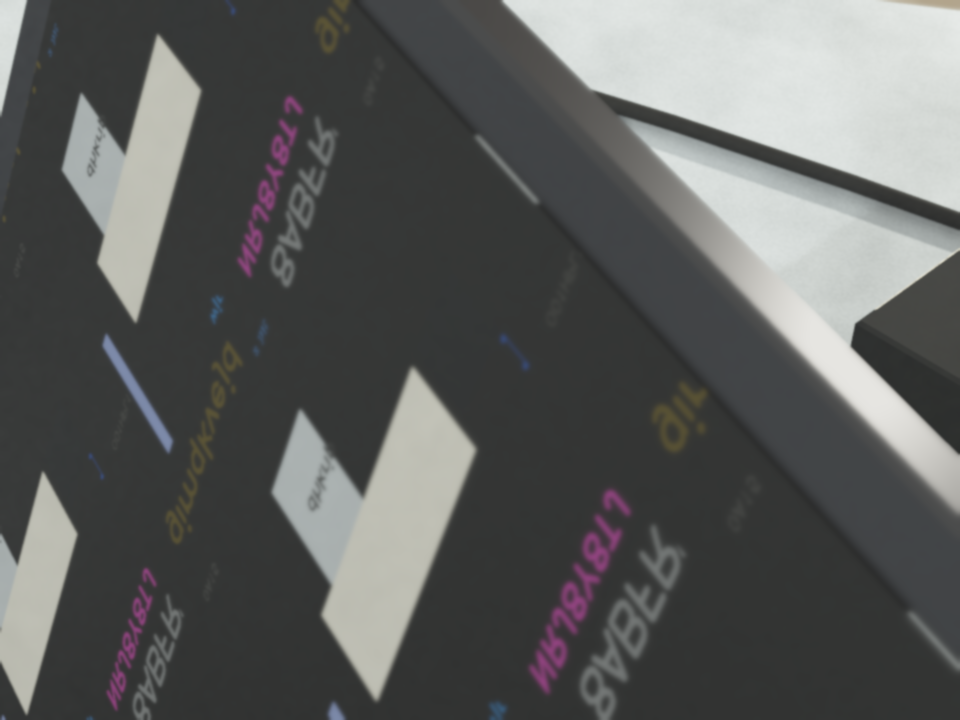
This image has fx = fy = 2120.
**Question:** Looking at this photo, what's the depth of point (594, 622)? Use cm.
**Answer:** 20.2 centimetres

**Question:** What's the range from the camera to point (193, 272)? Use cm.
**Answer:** 26.8 centimetres

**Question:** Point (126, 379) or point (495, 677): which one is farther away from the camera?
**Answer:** point (126, 379)

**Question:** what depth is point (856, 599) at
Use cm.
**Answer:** 17.3 centimetres

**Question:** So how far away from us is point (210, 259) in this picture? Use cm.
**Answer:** 26.4 centimetres

